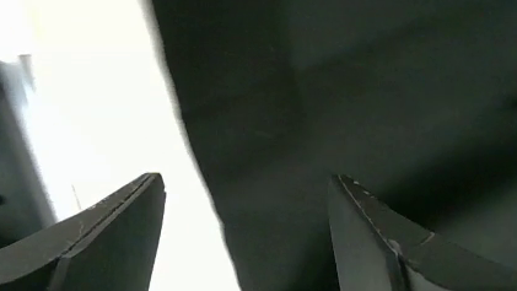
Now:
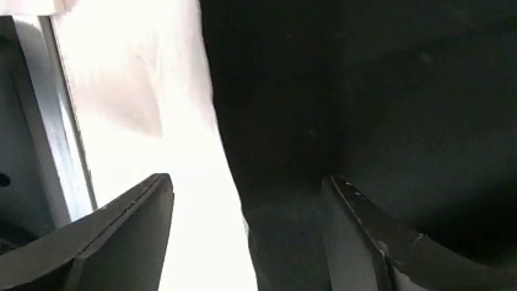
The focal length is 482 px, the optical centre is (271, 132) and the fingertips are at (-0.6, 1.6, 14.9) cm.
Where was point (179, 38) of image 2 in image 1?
[145, 64]
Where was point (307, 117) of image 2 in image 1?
[265, 122]
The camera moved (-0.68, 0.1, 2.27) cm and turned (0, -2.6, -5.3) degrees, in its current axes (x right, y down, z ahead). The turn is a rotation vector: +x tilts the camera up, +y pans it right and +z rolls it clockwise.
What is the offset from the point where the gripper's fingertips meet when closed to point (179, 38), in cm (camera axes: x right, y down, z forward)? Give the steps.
Same point in image 1: (145, 64)
Lens distortion: small
Corrected for the turn = (145, 64) rotated by (0, 2.6, 5.3) degrees = (175, 54)
Disparity in y = 54 - 38 = 16 px
Pixels from centre = 54 - 132 = -78 px
Depth = (focal length * move down - pixels from centre * move ahead) / disparity = (482 * 0.1 - (-78) * 2.27) / 16 = (48.2 - (-177.06)) / 16 = 225.26 / 16 = 14.1 cm
Right of the camera = (x - centre x) * depth / focal length = (179 - 271) * 14.1 / 482 = -2.7 cm
Down from the camera = (y - centre y) * depth / focal length = (38 - 132) * 14.1 / 482 = -2.7 cm
Offset = (right, down, depth) - fingertips = (-2.7, -2.7, 14.1) - (-0.6, 1.6, 14.9) = (-2.1, -4.3, -0.8) cm
Is that point where the fingertips would close? no
